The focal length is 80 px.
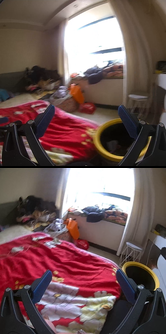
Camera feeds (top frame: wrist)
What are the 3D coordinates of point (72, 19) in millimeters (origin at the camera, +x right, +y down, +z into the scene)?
(-379, -2058, 1906)

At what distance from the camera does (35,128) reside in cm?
6.4

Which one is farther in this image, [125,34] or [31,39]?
[31,39]

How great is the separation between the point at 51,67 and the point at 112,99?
2250 millimetres

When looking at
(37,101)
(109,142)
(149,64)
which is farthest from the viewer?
(149,64)

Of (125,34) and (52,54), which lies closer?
(125,34)

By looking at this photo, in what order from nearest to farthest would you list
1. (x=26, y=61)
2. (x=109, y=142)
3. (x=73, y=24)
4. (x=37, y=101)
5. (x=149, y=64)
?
(x=109, y=142)
(x=37, y=101)
(x=149, y=64)
(x=26, y=61)
(x=73, y=24)

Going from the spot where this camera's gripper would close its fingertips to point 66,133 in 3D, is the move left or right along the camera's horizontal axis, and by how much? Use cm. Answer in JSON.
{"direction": "left", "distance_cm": 8.9}

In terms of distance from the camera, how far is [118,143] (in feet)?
1.05

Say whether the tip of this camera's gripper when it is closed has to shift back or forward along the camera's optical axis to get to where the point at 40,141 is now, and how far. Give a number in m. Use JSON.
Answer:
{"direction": "forward", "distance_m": 0.097}

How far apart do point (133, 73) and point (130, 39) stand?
593 mm

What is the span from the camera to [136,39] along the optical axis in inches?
37.26

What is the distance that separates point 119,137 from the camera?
0.33 meters

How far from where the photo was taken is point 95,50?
2306mm

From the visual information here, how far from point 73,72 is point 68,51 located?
622mm

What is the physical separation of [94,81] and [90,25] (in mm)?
2164

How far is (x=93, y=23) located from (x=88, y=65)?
5.241 ft

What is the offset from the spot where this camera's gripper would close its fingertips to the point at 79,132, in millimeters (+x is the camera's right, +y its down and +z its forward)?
(-27, 197, 190)

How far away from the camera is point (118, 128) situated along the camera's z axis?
344 mm

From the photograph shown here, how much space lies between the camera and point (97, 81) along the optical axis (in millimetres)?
1584

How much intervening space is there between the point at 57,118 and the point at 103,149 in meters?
0.34

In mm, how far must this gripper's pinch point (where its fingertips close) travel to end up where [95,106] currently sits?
1711

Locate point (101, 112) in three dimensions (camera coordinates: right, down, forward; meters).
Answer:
(0.365, 0.593, 1.449)

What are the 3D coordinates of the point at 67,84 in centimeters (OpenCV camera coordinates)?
(-41.6, 3.8, 202.5)

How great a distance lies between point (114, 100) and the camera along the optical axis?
146.1 centimetres

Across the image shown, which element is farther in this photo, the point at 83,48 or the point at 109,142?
the point at 83,48

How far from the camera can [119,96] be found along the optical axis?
1.38m
